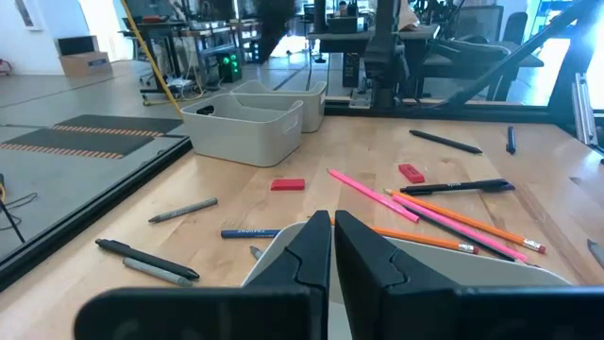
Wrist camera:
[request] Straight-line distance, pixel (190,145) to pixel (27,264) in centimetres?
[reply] 31.6 centimetres
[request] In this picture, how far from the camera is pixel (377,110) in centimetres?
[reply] 72.8 centimetres
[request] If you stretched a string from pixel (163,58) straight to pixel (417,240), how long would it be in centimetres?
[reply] 451.6 centimetres
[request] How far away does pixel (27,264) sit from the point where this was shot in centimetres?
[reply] 31.4 centimetres
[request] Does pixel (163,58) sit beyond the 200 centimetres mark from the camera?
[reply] yes
